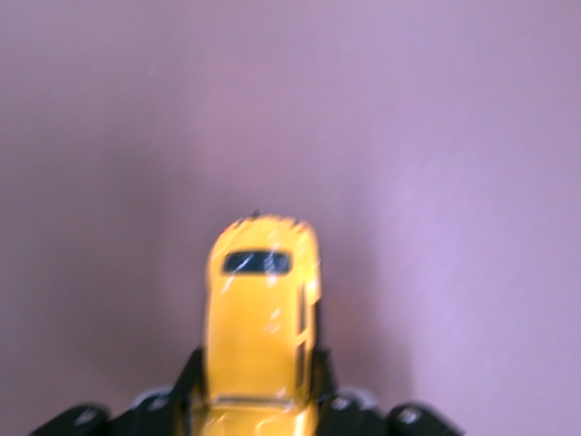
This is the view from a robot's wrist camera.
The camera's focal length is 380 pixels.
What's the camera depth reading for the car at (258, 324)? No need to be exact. It's roughly 5 in from the lens.
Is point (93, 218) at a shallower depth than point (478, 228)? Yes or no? No
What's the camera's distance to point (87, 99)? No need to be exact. That's 8 in.
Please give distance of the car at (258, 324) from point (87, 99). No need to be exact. About 6 in apart.
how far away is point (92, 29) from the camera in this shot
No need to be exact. About 8 in.
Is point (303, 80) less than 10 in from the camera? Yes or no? Yes
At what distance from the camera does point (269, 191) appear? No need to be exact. I'd estimate 7 in.
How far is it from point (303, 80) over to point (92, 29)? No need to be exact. The distance is about 5 in.
